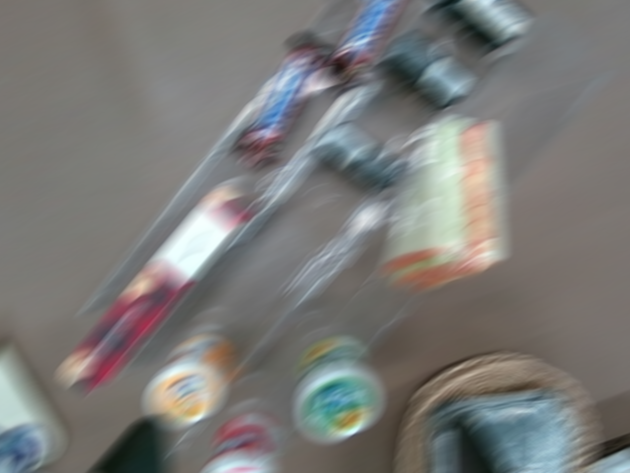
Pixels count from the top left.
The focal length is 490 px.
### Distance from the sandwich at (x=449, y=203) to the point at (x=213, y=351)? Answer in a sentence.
It comes to 10.8 inches.

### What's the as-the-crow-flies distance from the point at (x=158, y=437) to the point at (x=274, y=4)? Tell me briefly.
roughly 20.1 inches

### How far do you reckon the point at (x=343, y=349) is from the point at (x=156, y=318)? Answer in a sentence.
I'd say 7.3 inches.

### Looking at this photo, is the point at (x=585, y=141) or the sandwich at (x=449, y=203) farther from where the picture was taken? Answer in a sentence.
That's the point at (x=585, y=141).

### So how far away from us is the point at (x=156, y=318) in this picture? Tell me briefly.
Somewhere near 18.5 inches.

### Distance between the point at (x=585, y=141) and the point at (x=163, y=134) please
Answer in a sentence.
It's about 19.5 inches.

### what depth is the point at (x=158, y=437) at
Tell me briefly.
Estimated at 5.3 inches.

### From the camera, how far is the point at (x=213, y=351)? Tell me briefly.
Roughly 18.8 inches.

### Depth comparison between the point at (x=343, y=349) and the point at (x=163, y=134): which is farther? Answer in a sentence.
The more distant is the point at (x=163, y=134).

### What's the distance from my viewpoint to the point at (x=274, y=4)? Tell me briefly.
21.3 inches, roughly.

